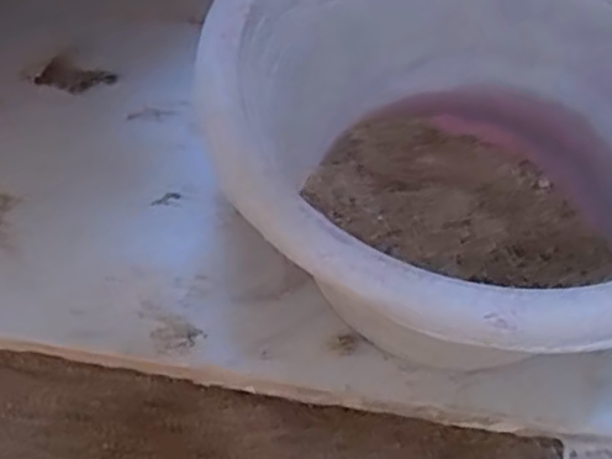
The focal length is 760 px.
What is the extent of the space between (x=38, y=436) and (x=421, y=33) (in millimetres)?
301

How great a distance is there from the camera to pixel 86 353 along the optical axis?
1.384 ft

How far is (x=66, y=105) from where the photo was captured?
0.50 metres

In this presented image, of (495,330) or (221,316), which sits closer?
(495,330)

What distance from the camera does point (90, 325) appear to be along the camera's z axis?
41.7cm

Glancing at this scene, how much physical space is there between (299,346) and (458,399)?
0.285 feet

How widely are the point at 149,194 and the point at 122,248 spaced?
0.04m

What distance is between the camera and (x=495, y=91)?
17.64 inches

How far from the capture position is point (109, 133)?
0.49 m

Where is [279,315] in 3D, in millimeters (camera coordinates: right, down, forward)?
(-14, 46, 414)

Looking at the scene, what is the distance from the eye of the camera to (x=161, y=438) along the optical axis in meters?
0.42

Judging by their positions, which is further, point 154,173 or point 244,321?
point 154,173

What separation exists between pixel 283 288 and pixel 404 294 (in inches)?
6.91

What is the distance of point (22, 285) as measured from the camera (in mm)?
428

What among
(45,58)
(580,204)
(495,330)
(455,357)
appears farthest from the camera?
(45,58)

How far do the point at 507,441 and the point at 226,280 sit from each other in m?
0.18

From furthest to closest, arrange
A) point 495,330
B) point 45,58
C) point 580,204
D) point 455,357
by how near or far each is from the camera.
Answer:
1. point 45,58
2. point 580,204
3. point 455,357
4. point 495,330

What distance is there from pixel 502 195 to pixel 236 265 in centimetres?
16.6

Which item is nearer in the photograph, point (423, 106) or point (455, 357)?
point (455, 357)

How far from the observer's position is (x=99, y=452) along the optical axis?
0.42 metres

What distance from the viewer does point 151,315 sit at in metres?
0.42

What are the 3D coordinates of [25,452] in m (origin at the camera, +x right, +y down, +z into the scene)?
(-0.146, 0.116, 0.418)

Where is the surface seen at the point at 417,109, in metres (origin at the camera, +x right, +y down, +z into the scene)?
(0.070, -0.075, 0.468)
